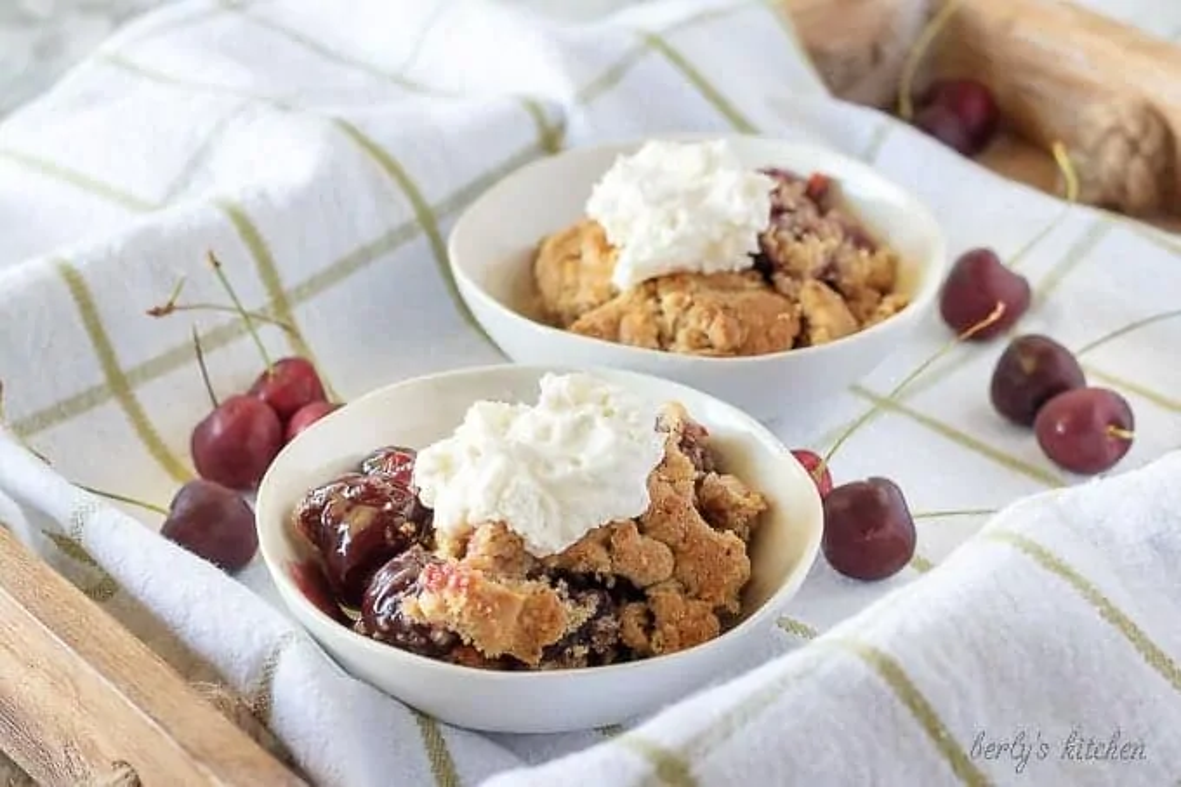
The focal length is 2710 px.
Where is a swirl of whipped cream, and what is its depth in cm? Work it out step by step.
Position in the image: (544, 464)
Edge pixels: (419, 492), (662, 436)
Size in pixels = √((662 − 419)² + (492 − 436)²) = 249 px
Real size ≈ 6.2 cm
Distance from the camera = focal length × real size / size in pixels = 2710 × 6.2 / 249 = 67.5 cm
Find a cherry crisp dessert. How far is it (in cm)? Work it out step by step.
Position in the image: (523, 589)
Edge pixels: (297, 575), (749, 562)
Size in pixels = √((749 − 297)² + (575 − 562)²) = 452 px
Real size ≈ 11.2 cm
Distance from the camera = focal length × real size / size in pixels = 2710 × 11.2 / 452 = 67.2 cm
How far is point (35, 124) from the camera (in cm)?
91.7
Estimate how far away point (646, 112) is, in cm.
93.1
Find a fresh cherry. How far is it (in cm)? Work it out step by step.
Position in the image: (869, 529)
Edge pixels: (860, 482), (876, 579)
Size in pixels = √((876 − 860)² + (579 − 482)²) = 98 px
Real size ≈ 2.6 cm
Distance from the camera = focal length × real size / size in pixels = 2710 × 2.6 / 98 = 71.9 cm
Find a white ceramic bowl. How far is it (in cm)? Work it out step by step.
Position in the image: (539, 688)
Edge pixels: (263, 537), (804, 574)
Size in pixels = √((804 − 263)² + (574 − 537)²) = 542 px
Real size ≈ 13.9 cm
Distance from the camera = focal length × real size / size in pixels = 2710 × 13.9 / 542 = 69.5 cm
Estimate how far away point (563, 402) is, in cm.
69.6
